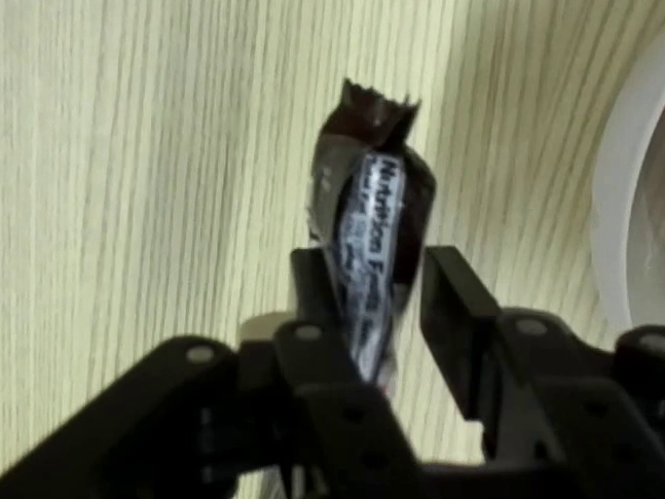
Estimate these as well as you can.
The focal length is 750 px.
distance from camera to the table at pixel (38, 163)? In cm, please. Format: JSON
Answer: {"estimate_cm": 29.1}
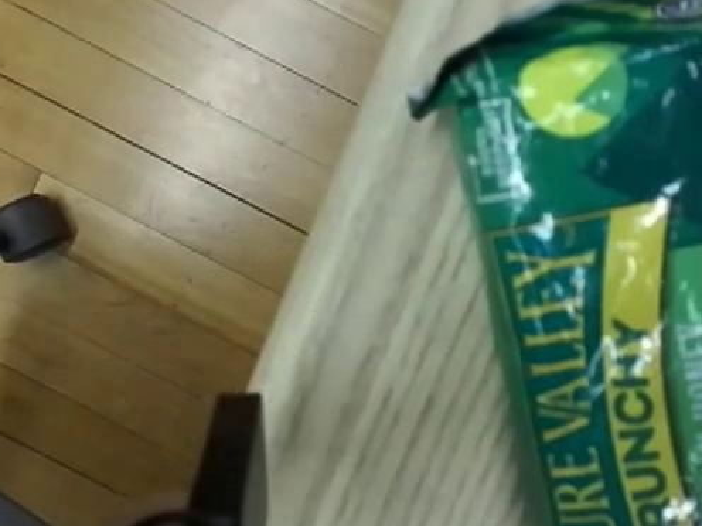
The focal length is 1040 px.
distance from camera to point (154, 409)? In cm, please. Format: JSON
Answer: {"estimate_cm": 88.1}
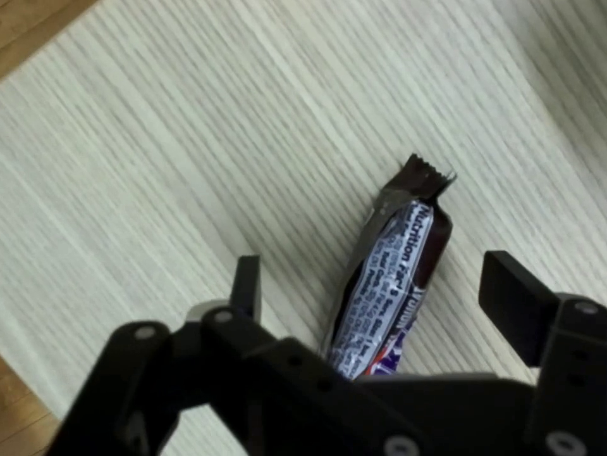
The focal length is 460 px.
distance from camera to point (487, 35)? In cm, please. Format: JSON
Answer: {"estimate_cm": 17.6}
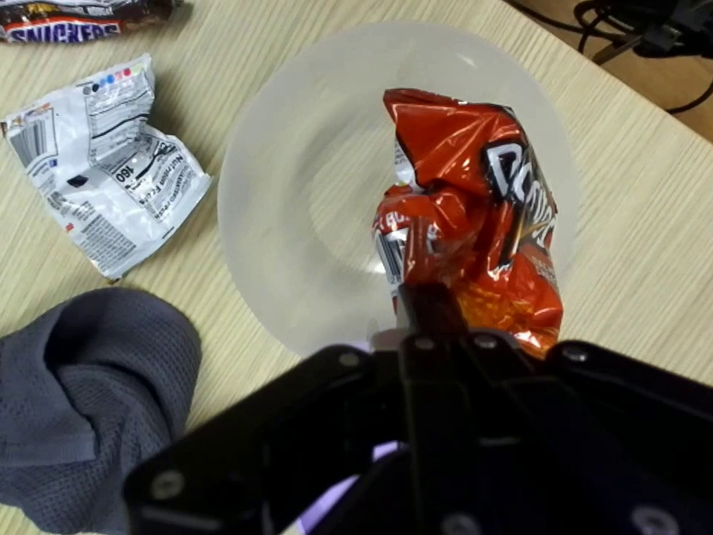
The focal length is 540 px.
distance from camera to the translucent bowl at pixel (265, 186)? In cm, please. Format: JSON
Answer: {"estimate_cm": 34.6}
